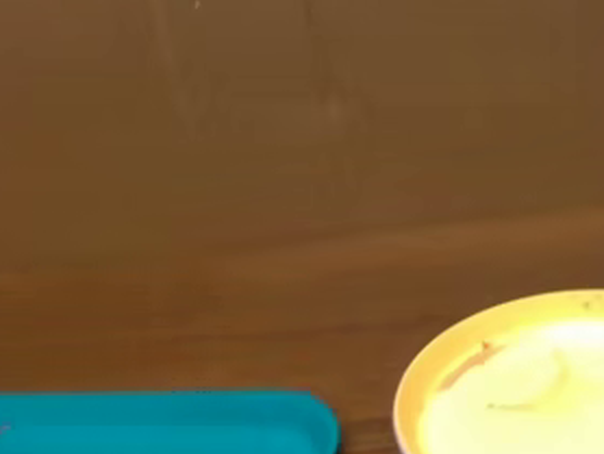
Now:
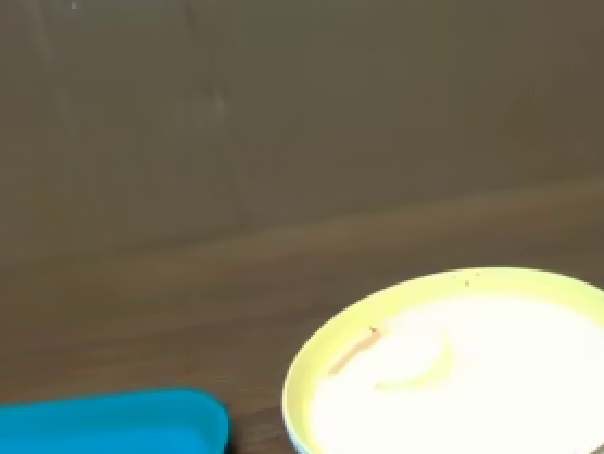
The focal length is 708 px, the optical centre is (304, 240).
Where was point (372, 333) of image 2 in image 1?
[485, 349]
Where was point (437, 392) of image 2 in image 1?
[555, 418]
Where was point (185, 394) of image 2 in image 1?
[294, 397]
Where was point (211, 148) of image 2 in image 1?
[323, 151]
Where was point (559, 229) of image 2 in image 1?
out of view
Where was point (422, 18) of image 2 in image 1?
[550, 27]
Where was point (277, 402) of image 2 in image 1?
[386, 413]
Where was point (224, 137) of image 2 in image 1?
[337, 141]
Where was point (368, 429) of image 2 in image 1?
[481, 449]
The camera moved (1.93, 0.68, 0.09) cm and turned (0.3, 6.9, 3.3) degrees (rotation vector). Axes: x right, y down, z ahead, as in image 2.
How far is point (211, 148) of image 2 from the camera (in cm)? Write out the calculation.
In image 1: (323, 151)
Lens distortion: small
With the camera's turn undone = (323, 151) rotated by (-0.3, -6.9, -3.3) degrees = (233, 156)
Disparity in x = 233 - 211 = 22 px
Pixels from centre = 233 - 304 = -71 px
Depth = (focal length × move right - pixels from centre × move ahead) / disparity = (708 × 1.93 - (-71) × 0.09) / 22 = (1366.44 - (-6.39)) / 22 = 1372.83 / 22 = 62.4 cm
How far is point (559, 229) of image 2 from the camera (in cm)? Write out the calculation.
In image 1: out of view, so can't triangulate
Depth ≈ 51.6 cm
